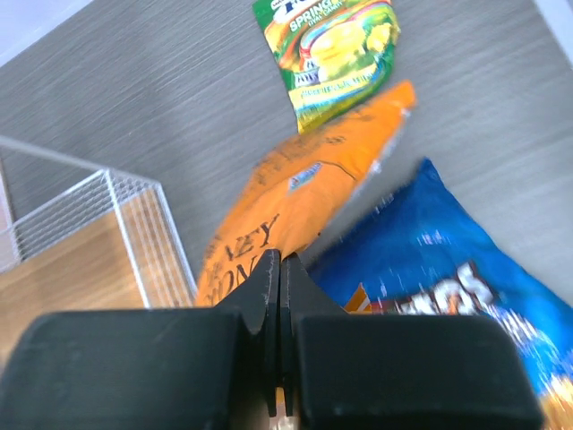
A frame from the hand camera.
does pixel column 125, row 301 sit closer to the lens than pixel column 308, row 359 does
True or false?
false

how far away is pixel column 415, row 236 from the camera in this shot
27.7cm

Please tell me whether pixel column 21, row 257 or pixel column 383, row 30 is farther from the camera.
pixel column 21, row 257

distance pixel column 87, row 190 and pixel column 415, row 236
39.3cm

What's the range from the camera to pixel column 94, row 142?
44.3cm

Guess how far pixel column 87, row 190 is from the lens.
43.9cm

